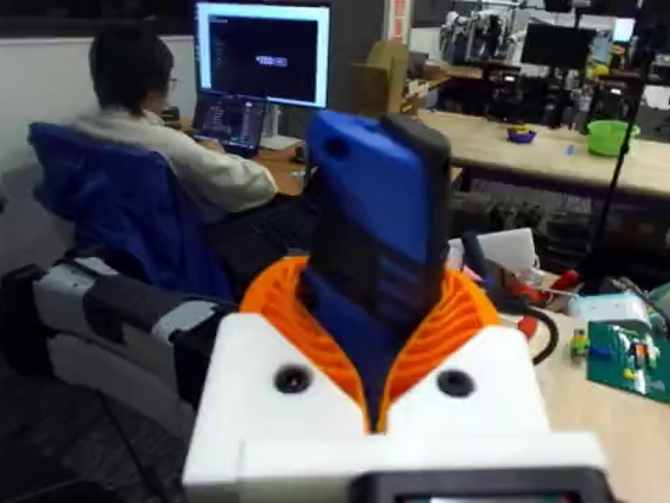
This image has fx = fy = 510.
> How far is the spot at pixel column 204, row 338 from where the picture was taken? No need to be exact.
0.4 m
> what is distance between the spot at pixel column 2, row 112 and the spot at pixel column 268, row 20
No need to be exact.
1.1 m
> depth check: the spot at pixel column 85, row 475 beyond the spot at pixel column 126, row 235? Return a boolean.
true
> In terms of distance from the camera, does the spot at pixel column 268, row 20 exceed the spot at pixel column 2, row 477? Return a boolean.
true
> Can you tell how far the spot at pixel column 2, row 112 is from the camera? No need to be exact.
2.0 m
> From where this photo was taken, how far away is the spot at pixel column 639, row 254? No need to be exact.
2.1 m
> What is the Euclidean distance between the spot at pixel column 126, row 235 and the spot at pixel column 85, row 475? No need to be exact.
0.8 m
> How far are the spot at pixel column 2, row 477 and the spot at pixel column 204, row 338 from each other? No need to be exact.
1.5 m
